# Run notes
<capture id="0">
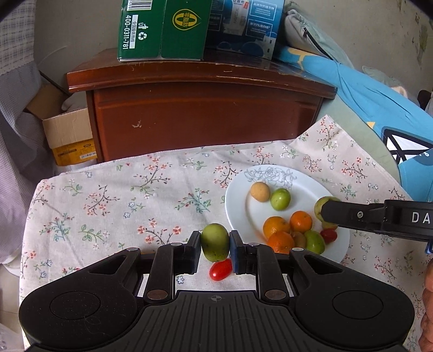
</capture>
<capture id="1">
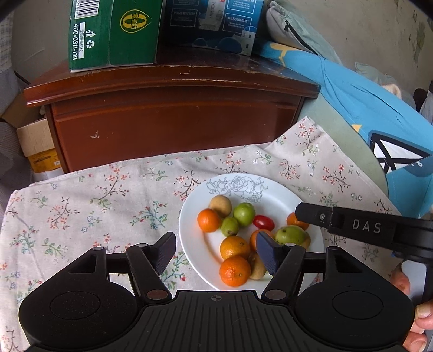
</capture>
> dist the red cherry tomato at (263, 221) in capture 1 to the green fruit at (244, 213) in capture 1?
approx. 0.031 metres
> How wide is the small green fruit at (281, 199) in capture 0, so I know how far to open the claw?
approx. 0.031 metres
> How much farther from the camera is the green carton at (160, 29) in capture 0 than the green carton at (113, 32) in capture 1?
0.030 metres
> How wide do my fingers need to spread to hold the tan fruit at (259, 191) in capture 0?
approx. 0.030 metres
